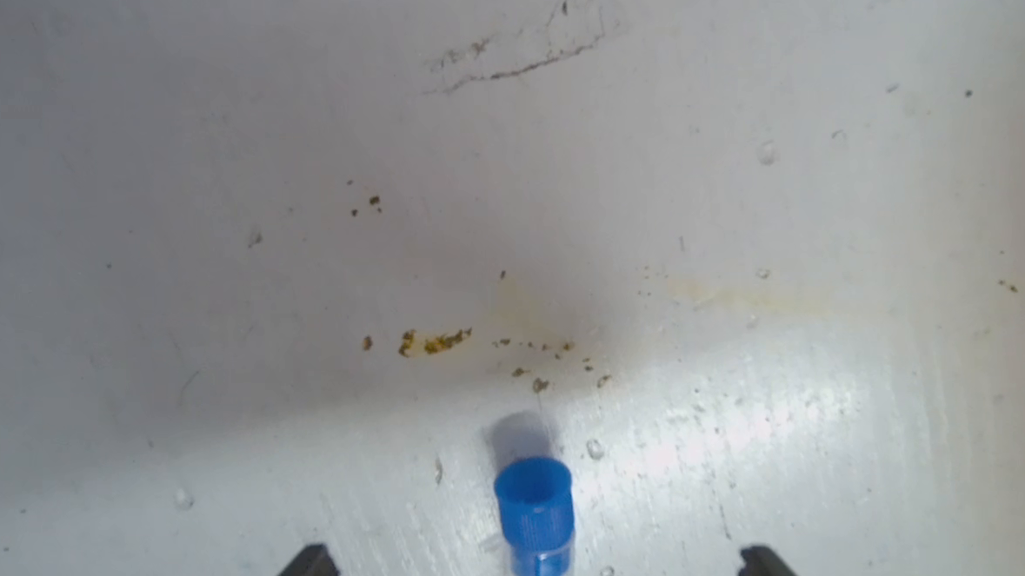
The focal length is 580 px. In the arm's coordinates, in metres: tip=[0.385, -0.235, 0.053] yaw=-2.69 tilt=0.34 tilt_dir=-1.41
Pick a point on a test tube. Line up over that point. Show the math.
Test tube: at (532, 486)
Going straight down, the gripper lands at: (481, 444)
Offset right in the picture ~ 0.010 m
Offset up in the picture ~ -0.006 m
Picture right, in the arm's axes = (cos(yaw), sin(yaw)) = (cos(-2.69), sin(-2.69)) = (-0.900, -0.436)
Picture up, in the arm's axes = (-sin(yaw), cos(yaw)) = (0.436, -0.900)
Move = offset right * picture right + offset up * picture up = 0.010 * (-0.900, -0.436) + (-0.006) * (0.436, -0.900) = (-0.012, 0.001) m
Goal = tip + move = (0.385, -0.235) + (-0.012, 0.001) = (0.373, -0.234) m
Distance to move = sqrt((-0.012)**2 + 0.001**2) = 0.012 m
Lined up before the move (within 0.02 m)? 0.012 < 0.02, so yes
